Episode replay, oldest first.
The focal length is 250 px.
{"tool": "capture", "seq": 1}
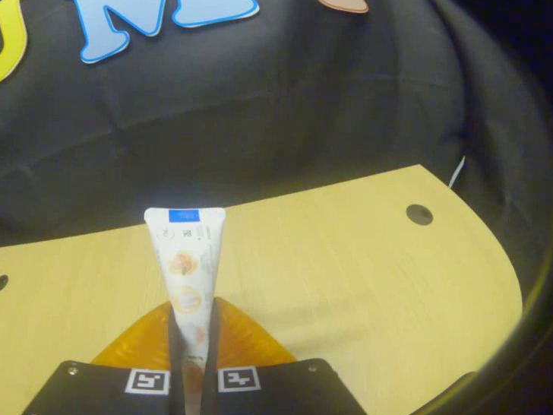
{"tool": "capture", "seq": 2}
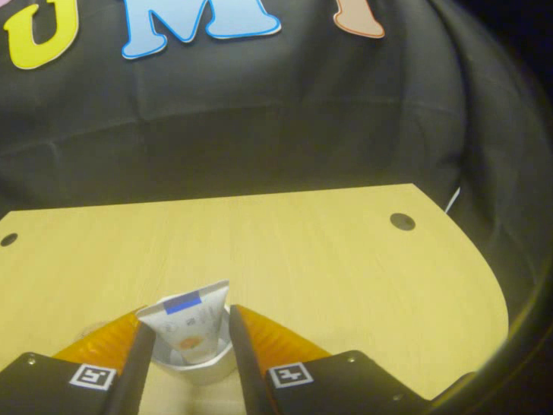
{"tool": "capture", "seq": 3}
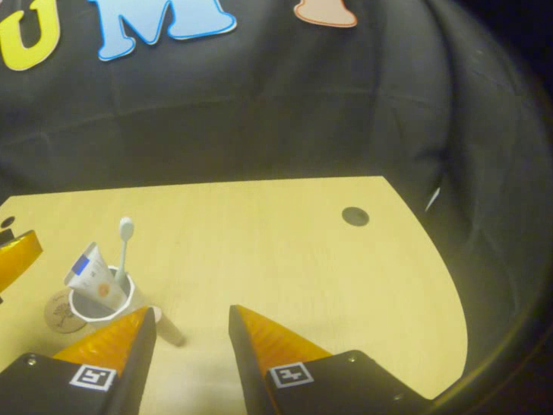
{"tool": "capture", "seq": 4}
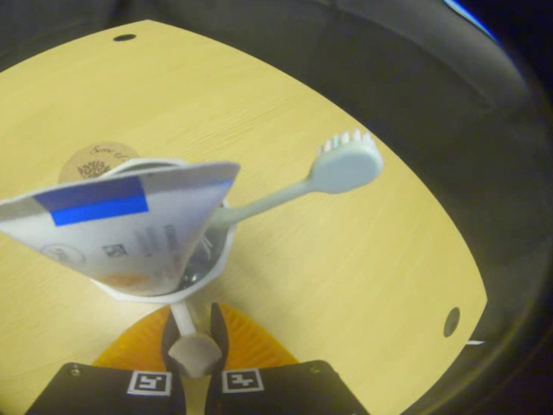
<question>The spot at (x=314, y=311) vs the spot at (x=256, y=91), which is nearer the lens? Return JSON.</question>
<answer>{"result": "spot at (x=314, y=311)"}</answer>
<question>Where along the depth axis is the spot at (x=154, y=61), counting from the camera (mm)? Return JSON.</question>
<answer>{"result_mm": 344}</answer>
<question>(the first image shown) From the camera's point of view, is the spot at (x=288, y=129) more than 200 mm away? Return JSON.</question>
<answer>{"result": true}</answer>
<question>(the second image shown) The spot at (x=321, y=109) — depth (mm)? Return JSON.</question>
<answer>{"result_mm": 473}</answer>
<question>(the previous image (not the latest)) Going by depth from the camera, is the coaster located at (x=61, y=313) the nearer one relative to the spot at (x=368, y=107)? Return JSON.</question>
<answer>{"result": true}</answer>
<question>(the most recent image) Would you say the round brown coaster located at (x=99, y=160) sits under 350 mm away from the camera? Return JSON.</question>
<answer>{"result": true}</answer>
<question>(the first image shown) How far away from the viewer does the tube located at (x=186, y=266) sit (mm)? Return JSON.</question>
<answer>{"result_mm": 116}</answer>
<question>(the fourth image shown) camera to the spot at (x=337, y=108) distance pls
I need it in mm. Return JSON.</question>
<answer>{"result_mm": 363}</answer>
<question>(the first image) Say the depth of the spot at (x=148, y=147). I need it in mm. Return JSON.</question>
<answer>{"result_mm": 391}</answer>
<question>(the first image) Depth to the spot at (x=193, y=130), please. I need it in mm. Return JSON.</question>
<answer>{"result_mm": 395}</answer>
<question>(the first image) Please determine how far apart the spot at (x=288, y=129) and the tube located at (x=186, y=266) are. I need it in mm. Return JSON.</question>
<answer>{"result_mm": 378}</answer>
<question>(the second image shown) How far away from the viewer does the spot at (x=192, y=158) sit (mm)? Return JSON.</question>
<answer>{"result_mm": 491}</answer>
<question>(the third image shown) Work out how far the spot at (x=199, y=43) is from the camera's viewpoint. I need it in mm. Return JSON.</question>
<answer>{"result_mm": 378}</answer>
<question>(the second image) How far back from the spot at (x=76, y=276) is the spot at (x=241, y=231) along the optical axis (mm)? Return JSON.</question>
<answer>{"result_mm": 130}</answer>
